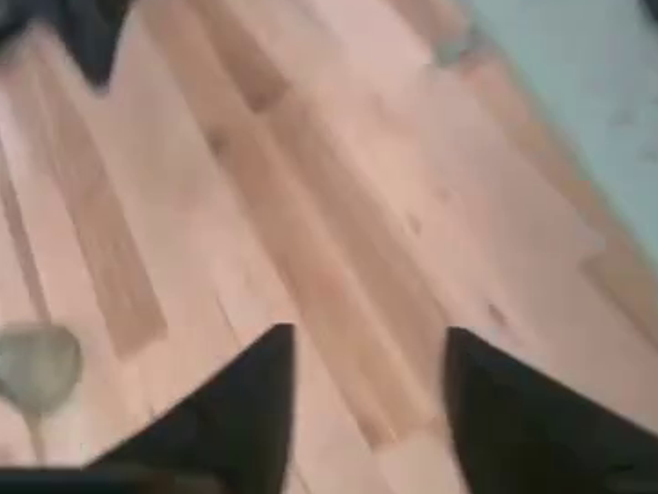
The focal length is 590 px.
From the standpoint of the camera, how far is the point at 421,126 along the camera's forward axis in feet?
1.326

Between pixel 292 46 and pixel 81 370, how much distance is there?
11.65 inches

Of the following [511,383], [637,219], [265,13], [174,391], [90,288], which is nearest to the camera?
[511,383]

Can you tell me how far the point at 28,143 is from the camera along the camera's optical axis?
0.542 metres

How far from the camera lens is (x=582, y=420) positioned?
7.0 cm

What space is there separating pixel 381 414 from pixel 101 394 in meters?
0.205

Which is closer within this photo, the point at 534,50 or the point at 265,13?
the point at 534,50

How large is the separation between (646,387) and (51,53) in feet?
1.897

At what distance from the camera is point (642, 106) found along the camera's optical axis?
7.79 inches

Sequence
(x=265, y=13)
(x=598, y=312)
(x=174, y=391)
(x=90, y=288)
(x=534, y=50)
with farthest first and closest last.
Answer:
(x=265, y=13) > (x=90, y=288) > (x=174, y=391) > (x=598, y=312) > (x=534, y=50)

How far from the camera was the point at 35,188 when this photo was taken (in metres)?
0.516

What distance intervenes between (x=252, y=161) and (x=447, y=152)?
14.5 centimetres

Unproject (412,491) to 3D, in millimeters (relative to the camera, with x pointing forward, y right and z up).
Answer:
(322, 45, -133)

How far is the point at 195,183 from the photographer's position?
455 mm

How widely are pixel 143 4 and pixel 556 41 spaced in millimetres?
455

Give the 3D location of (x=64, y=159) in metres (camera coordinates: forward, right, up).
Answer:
(0.516, -0.233, 0.077)

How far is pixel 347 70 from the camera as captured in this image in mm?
444

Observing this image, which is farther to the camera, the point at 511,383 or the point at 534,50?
the point at 534,50

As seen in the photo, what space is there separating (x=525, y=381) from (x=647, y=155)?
14.2 cm

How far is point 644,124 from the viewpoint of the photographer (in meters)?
0.195

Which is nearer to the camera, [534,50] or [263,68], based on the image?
[534,50]

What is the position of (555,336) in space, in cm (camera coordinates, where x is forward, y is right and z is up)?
(32.6, 12.3, -4.9)

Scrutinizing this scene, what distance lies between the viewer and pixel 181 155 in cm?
46.9
